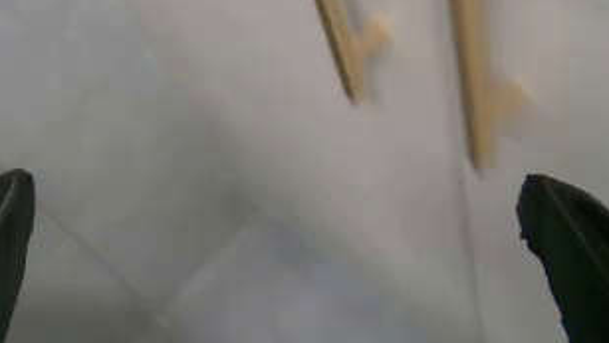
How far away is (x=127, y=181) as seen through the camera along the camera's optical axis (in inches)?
32.75

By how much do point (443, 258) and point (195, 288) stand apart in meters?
0.534

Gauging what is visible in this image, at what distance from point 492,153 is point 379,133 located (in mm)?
130

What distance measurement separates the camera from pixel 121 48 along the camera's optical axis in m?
0.732

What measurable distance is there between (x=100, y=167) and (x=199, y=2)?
0.340 metres

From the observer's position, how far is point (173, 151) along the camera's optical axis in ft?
2.826

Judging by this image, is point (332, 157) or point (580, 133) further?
point (332, 157)

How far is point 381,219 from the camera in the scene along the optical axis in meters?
0.615

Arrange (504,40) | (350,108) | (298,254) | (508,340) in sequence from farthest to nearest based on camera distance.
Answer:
(298,254)
(508,340)
(350,108)
(504,40)

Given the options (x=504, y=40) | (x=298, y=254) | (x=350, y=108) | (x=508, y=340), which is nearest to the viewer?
(x=504, y=40)

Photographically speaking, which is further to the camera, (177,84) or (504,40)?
(177,84)

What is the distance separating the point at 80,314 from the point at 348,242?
40.5cm

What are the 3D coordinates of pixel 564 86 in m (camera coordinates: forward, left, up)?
(0.292, -0.109, 0.036)

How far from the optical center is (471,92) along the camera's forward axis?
298 mm

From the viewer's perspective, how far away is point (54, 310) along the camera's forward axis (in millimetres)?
855

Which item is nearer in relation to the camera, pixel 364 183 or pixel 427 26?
pixel 427 26

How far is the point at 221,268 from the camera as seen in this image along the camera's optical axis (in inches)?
40.11

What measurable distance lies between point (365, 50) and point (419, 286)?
38.7 cm

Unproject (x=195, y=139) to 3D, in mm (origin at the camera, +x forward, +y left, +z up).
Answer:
(879, 150, 43)

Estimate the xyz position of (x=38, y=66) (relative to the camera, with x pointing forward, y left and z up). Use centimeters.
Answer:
(67.0, 28.2, 11.2)

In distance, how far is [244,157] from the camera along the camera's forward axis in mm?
841

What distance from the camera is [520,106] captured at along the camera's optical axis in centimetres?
32.5

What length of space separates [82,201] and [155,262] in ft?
0.605
